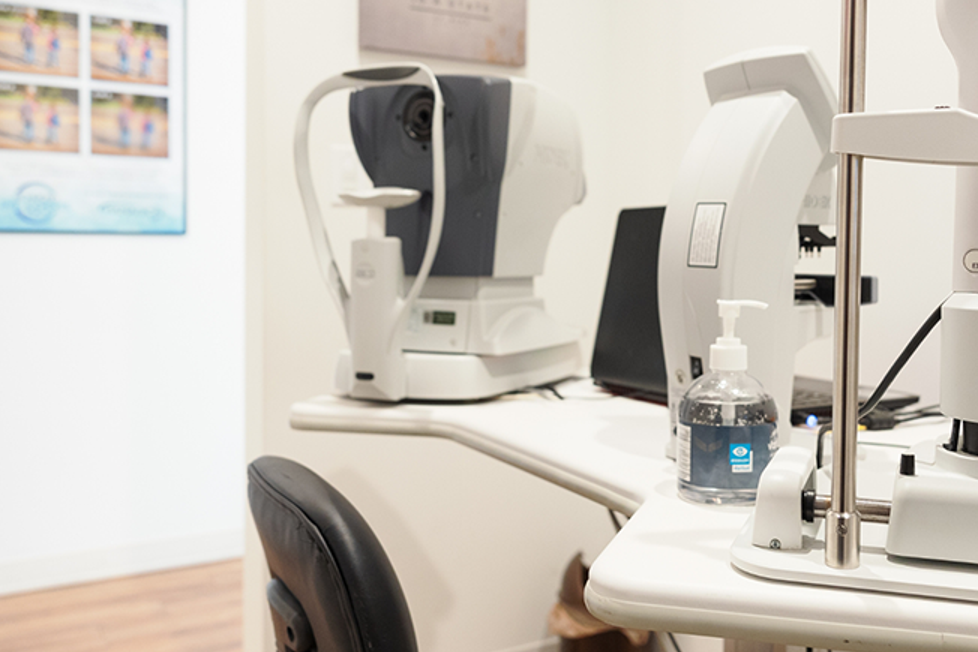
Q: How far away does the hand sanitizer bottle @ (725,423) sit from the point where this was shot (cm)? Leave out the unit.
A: 108.5
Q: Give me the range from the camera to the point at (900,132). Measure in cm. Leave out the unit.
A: 80.8
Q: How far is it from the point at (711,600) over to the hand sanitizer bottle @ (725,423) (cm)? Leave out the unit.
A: 26.8
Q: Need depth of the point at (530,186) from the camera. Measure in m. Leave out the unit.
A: 1.705
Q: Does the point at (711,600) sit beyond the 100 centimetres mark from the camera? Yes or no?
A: No
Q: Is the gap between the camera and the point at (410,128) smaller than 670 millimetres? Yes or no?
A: No
